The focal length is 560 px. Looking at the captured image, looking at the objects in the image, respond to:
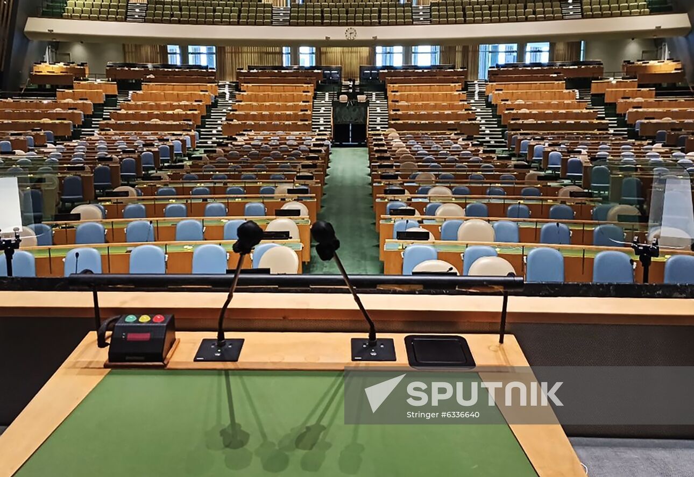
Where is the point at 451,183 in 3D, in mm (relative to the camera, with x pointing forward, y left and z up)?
(8336, -1553, 819)

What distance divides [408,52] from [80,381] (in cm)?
2514

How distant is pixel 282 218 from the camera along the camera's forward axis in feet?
19.0

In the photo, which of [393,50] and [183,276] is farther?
[393,50]

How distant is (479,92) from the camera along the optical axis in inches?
811

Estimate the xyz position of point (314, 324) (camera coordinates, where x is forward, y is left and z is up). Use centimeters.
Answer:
(184, 11, -28)

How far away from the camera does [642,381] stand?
1945 mm

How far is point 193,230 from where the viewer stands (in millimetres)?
5617

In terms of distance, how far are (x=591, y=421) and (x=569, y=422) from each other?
0.26 feet

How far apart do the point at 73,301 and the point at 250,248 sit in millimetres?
859

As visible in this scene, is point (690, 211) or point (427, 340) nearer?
point (427, 340)

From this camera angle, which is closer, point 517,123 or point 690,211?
point 690,211

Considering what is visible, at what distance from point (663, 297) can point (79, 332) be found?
203 centimetres

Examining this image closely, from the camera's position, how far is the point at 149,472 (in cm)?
123

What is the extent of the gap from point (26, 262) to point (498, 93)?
16.5 meters

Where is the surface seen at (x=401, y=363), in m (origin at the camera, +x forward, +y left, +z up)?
(1.60, -0.15, -0.36)

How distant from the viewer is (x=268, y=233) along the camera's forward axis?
180cm

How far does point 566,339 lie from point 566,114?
15.1 meters

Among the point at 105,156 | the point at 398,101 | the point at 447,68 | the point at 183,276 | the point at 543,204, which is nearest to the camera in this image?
the point at 183,276

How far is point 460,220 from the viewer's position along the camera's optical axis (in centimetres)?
567

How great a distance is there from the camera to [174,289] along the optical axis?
205cm

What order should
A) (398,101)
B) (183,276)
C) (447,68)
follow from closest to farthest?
(183,276) < (398,101) < (447,68)

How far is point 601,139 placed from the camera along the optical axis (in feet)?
42.8
